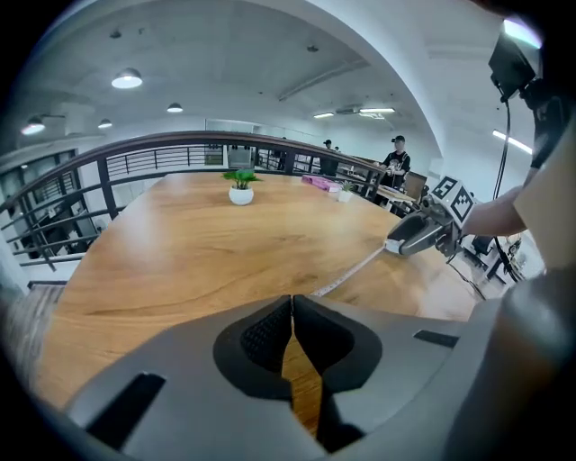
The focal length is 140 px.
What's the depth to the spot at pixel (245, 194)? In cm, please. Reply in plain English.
The camera sees the spot at pixel (245, 194) at a depth of 32.7 cm.
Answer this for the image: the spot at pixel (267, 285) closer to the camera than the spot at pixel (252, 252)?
Yes
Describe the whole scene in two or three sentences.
A large wooden table with a small green plant in a white pot stands beside a dark railing in a bright, white-walled room with ceiling lights. A gripper with black fingers fills the foreground, and another gripper with black-and-white square markers is at the right, next to a person's arm. Farther back, a person in a dark cap and dark clothes is near some desks.
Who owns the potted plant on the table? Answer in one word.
Unknown
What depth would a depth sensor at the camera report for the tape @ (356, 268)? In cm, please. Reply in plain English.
Seen from the camera, the tape @ (356, 268) lies at a depth of 21.2 cm.
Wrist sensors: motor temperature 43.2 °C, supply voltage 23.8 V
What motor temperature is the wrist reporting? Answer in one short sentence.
The motor temperature is 43.2 °C.
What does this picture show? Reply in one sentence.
A wide-angle view over a wooden table, with a gripper in the foreground and a second gripper on the right by a pale strip that looks like a measuring tape.
